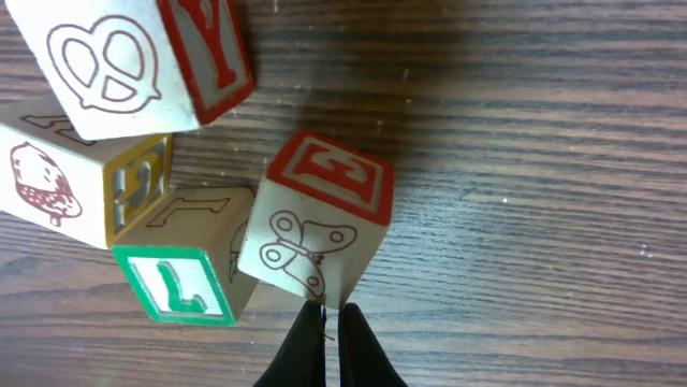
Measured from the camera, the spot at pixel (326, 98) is 92 millimeters away.
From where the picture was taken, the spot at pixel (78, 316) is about 169 millimeters away.
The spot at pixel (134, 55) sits 64 millimeters from the camera.
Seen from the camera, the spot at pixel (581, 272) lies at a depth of 106 millimeters.
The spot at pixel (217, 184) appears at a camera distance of 113 millimeters.
